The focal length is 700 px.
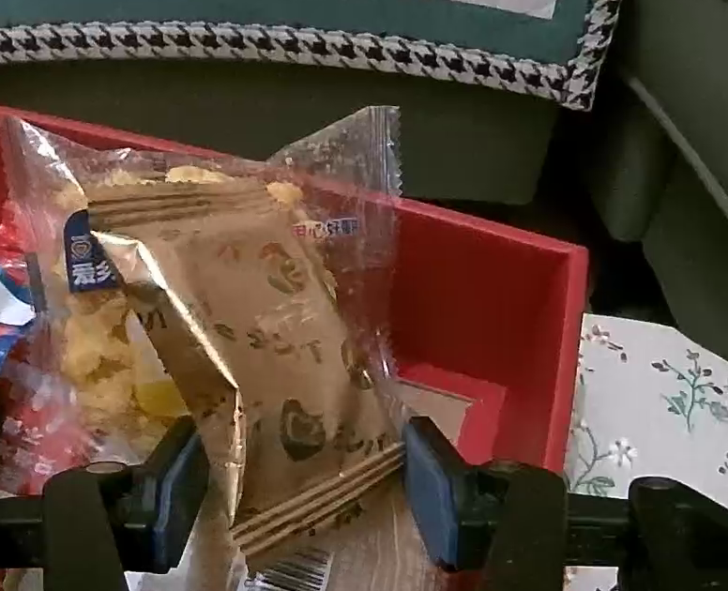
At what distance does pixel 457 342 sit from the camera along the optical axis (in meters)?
0.228

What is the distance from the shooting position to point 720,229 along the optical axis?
40.2 centimetres

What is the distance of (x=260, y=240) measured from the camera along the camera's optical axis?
5.96 inches

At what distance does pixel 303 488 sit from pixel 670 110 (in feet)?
1.274

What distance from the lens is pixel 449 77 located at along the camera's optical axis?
44.2cm

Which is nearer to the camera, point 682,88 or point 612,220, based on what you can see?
point 682,88

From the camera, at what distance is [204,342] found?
13.8 centimetres

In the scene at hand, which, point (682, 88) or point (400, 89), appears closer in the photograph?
point (682, 88)

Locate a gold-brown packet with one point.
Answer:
[252, 339]

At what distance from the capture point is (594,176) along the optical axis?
56.0 centimetres

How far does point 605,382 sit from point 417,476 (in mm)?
155

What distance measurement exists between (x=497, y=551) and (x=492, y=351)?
152mm

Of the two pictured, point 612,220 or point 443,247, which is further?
point 612,220

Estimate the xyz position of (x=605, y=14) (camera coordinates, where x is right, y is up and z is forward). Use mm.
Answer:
(160, 181, 413)

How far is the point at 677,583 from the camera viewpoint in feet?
0.219

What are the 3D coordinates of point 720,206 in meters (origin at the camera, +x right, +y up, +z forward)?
(0.207, 0.050, 0.367)

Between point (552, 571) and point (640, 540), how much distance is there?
0.69 inches

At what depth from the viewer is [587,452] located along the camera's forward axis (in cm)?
23.0
